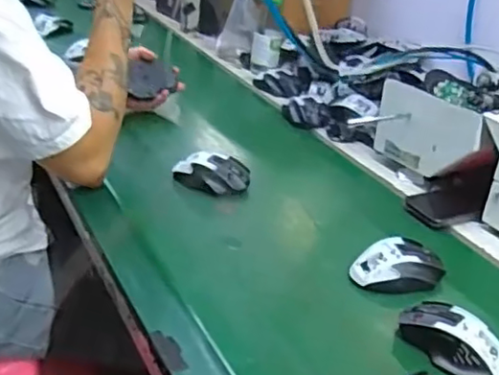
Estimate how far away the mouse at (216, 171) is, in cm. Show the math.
Edges: (174, 166), (250, 182)
Actual size ≈ 11.5 cm
Apparent size = √((250 − 174)² + (182 − 166)²) = 78 px
Focal length ≈ 620 px
Depth = focal length × actual size ÷ apparent size = 620 × 11.5 ÷ 78 = 91.4 cm
